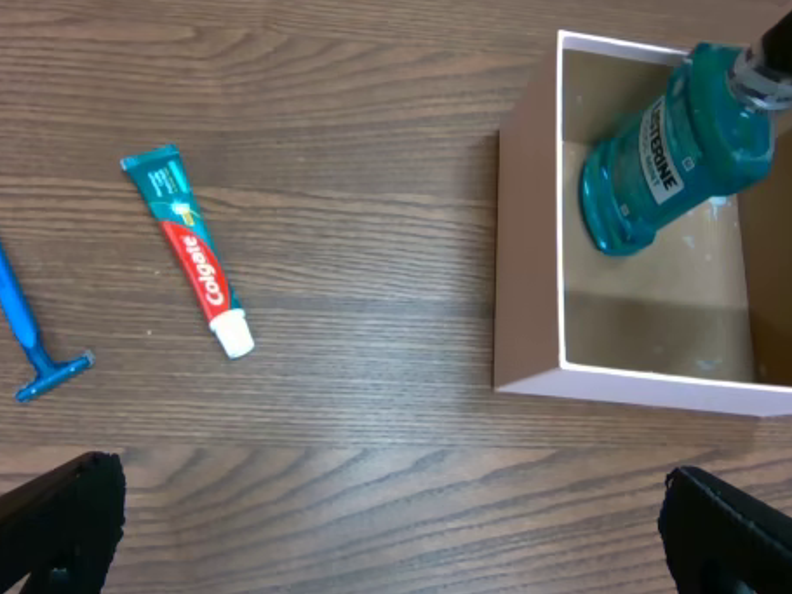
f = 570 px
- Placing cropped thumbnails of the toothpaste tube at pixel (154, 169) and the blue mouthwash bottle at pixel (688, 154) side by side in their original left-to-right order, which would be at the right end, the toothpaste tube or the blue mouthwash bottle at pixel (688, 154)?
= the blue mouthwash bottle
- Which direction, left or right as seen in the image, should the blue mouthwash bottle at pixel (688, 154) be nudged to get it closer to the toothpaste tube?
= left
